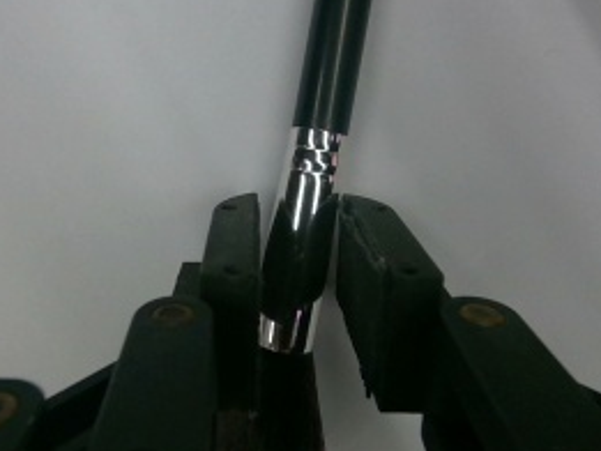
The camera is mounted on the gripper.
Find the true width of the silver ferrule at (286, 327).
1.1 centimeters
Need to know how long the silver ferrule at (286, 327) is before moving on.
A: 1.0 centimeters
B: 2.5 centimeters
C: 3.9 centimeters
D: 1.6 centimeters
C
